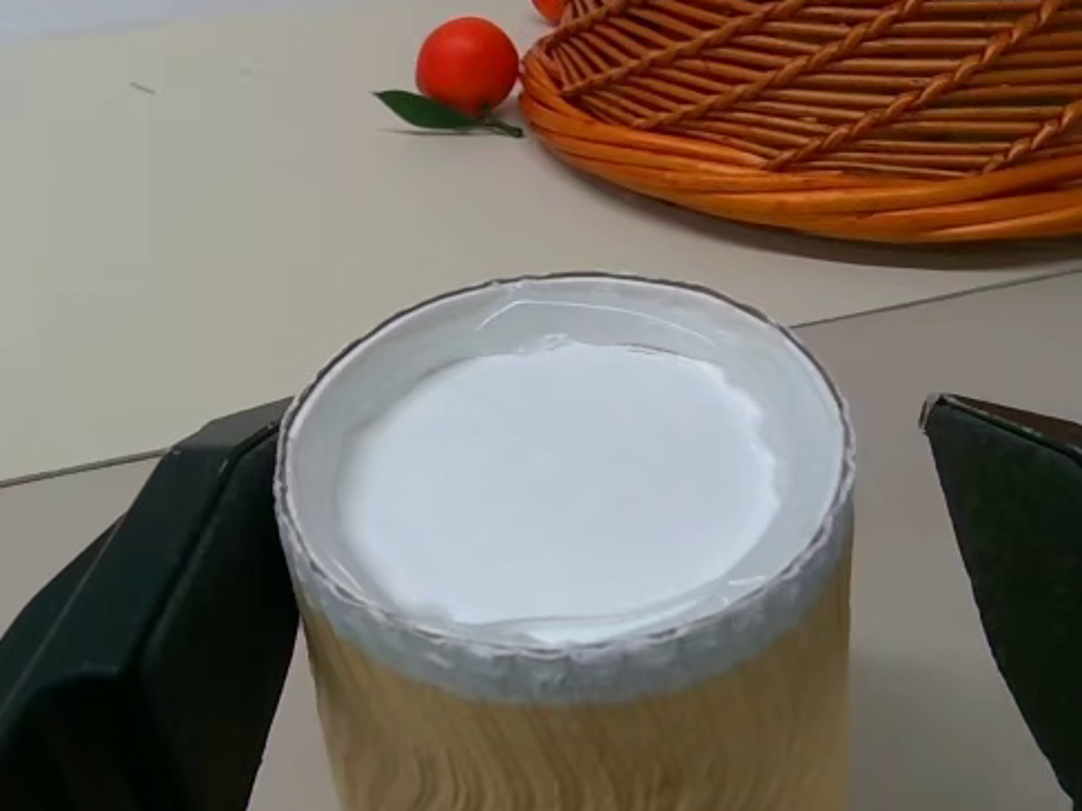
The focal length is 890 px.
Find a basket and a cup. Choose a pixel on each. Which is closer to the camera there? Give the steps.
Basket: at (925, 43), depth ≈ 24.7 cm
Cup: at (562, 493), depth ≈ 7.8 cm
Comparison: 7.8 < 24.7
Closer to the camera: cup
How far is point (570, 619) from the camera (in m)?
0.068
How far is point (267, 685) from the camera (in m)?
0.079
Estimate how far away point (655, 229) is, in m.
0.284
